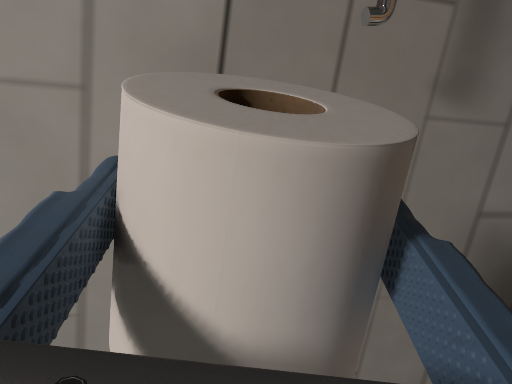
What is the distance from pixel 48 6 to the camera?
33.1 cm

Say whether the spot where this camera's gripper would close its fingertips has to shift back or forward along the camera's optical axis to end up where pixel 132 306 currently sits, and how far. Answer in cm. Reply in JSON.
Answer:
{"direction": "back", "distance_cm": 5.2}

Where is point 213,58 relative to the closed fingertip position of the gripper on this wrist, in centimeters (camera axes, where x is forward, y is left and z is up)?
(16.9, 3.1, 10.7)

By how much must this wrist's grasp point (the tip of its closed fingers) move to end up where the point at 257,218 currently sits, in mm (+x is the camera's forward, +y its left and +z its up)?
(-80, -2, -3)

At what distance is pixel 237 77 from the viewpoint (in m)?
0.21

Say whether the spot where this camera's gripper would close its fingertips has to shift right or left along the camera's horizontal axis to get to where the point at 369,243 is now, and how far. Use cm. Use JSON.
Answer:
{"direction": "right", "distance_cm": 3.6}

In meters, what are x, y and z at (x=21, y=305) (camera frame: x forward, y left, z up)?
(0.103, 0.049, -0.024)

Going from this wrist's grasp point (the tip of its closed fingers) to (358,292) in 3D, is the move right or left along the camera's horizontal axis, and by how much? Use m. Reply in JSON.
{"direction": "right", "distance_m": 0.034}

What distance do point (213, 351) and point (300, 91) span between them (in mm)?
110

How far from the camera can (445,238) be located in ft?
1.71

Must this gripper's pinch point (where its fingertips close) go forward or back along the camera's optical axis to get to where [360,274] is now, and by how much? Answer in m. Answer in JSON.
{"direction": "back", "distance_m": 0.059}

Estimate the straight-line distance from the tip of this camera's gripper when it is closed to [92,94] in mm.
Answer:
208

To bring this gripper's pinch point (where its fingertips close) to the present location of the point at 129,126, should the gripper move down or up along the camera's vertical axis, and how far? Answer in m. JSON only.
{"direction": "up", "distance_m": 0.023}

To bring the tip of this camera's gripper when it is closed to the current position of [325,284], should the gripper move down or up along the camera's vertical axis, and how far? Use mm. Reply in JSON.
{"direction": "down", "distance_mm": 23}

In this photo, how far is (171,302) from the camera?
143 mm

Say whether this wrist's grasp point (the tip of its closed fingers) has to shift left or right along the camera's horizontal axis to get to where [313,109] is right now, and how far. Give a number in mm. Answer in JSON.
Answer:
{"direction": "right", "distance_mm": 23}

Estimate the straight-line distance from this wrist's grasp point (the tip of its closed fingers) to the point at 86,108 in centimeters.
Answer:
20.9

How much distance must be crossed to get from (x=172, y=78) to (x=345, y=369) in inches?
4.81

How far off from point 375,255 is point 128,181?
0.08 m

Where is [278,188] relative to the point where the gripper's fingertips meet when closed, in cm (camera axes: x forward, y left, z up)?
(-8.3, -0.7, 0.5)
